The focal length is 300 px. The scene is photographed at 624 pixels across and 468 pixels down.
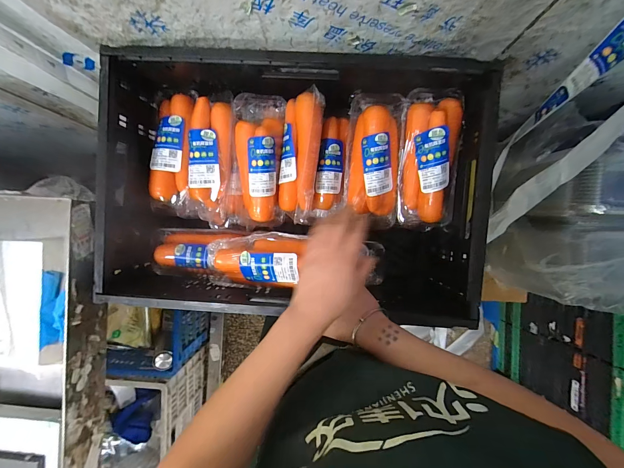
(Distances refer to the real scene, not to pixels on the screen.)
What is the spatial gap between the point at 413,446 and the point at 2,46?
28.85 inches

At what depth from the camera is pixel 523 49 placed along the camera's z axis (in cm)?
48.6

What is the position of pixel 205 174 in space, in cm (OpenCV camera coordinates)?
(-18.8, -10.5, 52.3)

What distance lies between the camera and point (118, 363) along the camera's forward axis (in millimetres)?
1018

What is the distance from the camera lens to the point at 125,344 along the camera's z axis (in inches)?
40.96

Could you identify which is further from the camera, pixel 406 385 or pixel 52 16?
pixel 52 16

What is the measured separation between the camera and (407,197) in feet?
1.748

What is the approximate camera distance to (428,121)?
476 mm

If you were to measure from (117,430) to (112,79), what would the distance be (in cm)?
113.7

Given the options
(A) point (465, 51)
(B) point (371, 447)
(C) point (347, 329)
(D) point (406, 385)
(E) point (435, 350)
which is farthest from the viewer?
(A) point (465, 51)

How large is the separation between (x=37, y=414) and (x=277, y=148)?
1.845 ft

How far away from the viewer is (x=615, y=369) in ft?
2.295

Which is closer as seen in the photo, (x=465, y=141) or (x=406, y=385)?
(x=406, y=385)

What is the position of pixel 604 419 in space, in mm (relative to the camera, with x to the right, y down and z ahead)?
(730, 461, 741)

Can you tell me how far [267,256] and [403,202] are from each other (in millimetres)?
266

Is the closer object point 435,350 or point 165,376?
point 435,350

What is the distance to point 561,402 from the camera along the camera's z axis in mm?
882

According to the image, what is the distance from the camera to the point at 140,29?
0.432m

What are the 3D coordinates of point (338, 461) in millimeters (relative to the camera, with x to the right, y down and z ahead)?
(20, 170, 222)

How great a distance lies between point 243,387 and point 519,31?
0.607 meters

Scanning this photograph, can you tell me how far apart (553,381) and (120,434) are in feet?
4.648

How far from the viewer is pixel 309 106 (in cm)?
48.2

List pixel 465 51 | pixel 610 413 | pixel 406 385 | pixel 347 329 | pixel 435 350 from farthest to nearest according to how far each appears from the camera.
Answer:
pixel 610 413
pixel 465 51
pixel 347 329
pixel 435 350
pixel 406 385
